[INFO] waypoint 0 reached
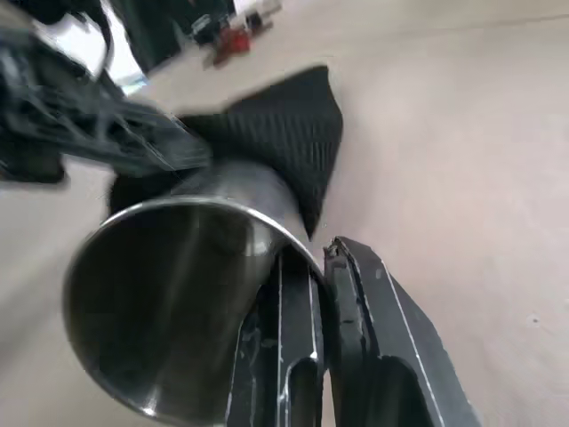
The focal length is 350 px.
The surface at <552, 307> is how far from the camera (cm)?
10.3 centimeters
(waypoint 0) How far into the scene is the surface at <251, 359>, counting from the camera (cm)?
5.9 centimeters
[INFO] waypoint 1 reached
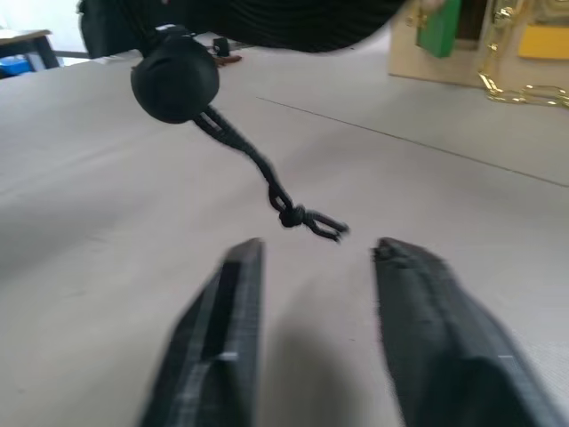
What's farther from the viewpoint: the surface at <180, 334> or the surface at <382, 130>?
the surface at <382, 130>
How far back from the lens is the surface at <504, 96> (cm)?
27.0 centimeters
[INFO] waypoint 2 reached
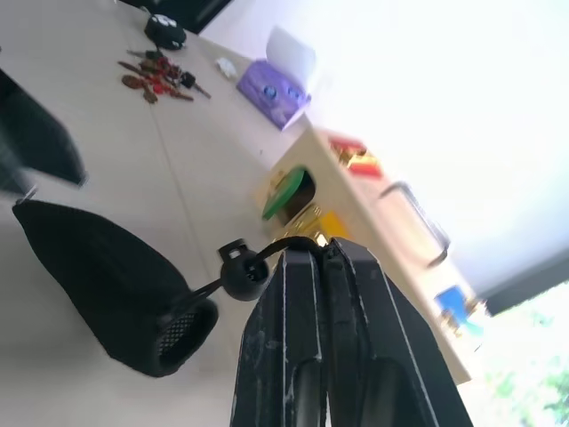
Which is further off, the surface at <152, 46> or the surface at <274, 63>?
the surface at <274, 63>
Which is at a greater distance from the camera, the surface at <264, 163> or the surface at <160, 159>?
the surface at <264, 163>
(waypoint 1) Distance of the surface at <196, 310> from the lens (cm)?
6.9 centimeters
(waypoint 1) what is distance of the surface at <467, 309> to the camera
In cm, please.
6.5 centimeters
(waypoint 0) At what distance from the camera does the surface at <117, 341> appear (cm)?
8.8 centimeters
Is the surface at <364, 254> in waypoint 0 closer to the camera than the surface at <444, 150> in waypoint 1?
yes
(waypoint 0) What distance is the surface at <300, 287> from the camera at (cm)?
6.9 centimeters
